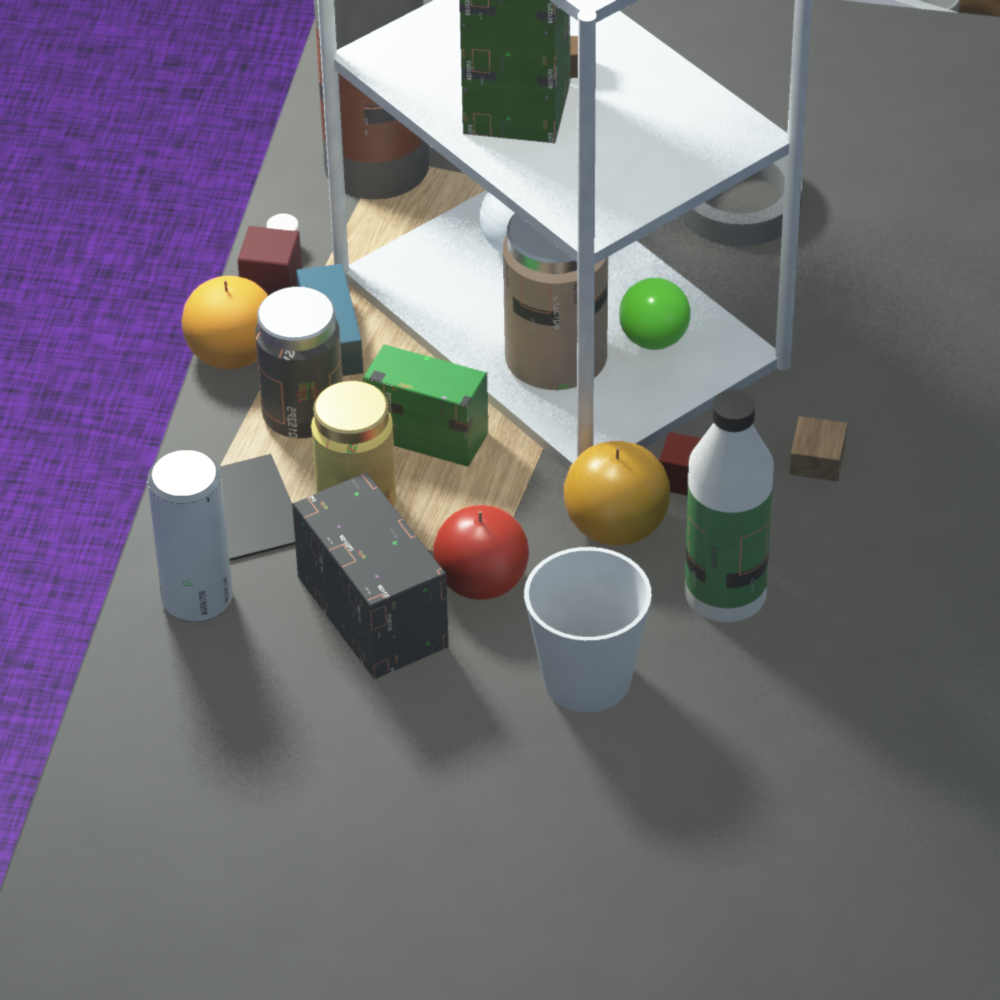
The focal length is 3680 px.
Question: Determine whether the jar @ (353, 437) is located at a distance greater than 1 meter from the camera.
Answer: Yes.

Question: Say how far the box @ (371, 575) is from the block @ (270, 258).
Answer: It's about 0.40 meters.

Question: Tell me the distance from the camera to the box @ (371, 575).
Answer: About 2.64 meters from the camera.

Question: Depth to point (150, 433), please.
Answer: That's 3.92 meters.

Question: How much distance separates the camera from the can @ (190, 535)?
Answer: 2.65 meters or so.

